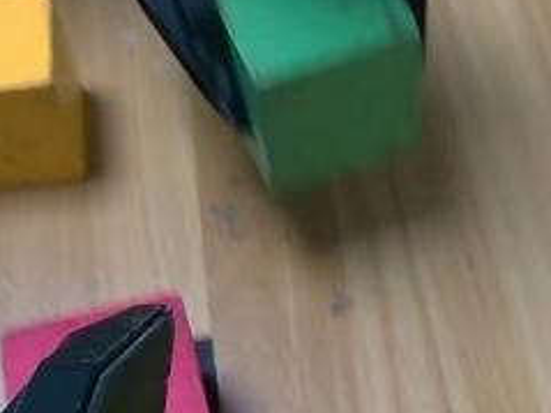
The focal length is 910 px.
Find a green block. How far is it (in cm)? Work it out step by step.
Pixel: (326, 35)
Edges: (240, 77), (420, 37)
Span in the image = √((420 - 240)² + (77 - 37)²) = 184 px
True span ≈ 4.3 cm
Distance = focal length × true span / span in the image = 910 × 4.3 / 184 = 21.3 cm
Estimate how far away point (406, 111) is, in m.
0.229
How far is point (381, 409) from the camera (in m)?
0.229
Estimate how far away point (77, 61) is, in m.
0.289
